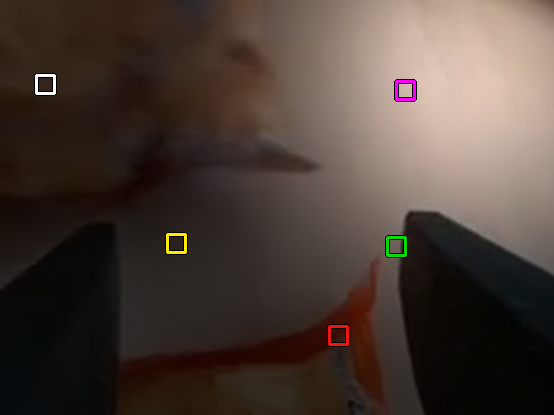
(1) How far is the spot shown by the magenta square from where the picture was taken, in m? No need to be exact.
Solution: 0.16
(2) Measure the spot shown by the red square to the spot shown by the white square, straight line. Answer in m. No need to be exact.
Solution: 0.06
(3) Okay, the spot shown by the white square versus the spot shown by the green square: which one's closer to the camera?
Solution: spot shown by the white square
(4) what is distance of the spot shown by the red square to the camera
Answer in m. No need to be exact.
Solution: 0.13
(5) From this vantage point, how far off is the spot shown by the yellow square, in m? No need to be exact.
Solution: 0.13
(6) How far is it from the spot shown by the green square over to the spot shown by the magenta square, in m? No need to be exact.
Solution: 0.03
